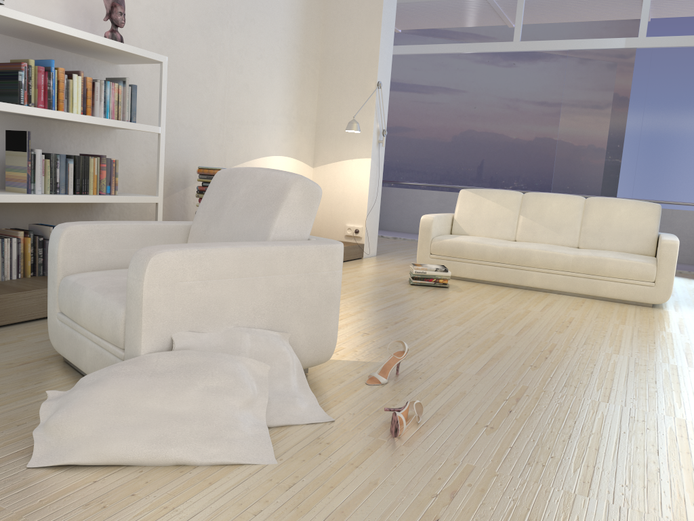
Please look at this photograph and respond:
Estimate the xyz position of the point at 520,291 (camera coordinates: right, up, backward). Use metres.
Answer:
(1.49, -0.27, -5.18)

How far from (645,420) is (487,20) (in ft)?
27.7

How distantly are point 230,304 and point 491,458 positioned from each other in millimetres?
1004

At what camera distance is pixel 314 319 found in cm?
239

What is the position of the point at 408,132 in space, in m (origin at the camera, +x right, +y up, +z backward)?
(1.33, 2.78, -13.07)

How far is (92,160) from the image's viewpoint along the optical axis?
3.64m

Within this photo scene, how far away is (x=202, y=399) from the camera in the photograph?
180 cm

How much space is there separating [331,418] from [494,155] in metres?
12.3

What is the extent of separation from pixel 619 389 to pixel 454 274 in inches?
115

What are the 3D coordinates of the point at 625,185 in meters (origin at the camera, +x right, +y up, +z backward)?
(3.57, 0.96, -7.72)

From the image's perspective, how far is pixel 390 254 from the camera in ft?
23.7

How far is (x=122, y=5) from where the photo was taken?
388 cm

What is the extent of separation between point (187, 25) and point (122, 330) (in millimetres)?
3502

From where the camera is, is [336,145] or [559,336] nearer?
[559,336]

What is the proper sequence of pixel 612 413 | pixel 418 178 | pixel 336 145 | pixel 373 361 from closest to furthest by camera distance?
pixel 612 413, pixel 373 361, pixel 336 145, pixel 418 178

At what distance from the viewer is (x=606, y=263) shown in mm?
4955

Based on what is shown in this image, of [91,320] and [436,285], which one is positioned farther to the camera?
[436,285]

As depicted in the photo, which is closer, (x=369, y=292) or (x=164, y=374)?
(x=164, y=374)

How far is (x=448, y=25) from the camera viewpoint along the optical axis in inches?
392

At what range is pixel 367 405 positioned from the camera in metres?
2.27

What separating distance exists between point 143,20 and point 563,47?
18.6 ft

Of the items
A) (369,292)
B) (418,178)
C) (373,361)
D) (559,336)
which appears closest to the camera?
(373,361)

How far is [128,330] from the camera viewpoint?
1.96 meters
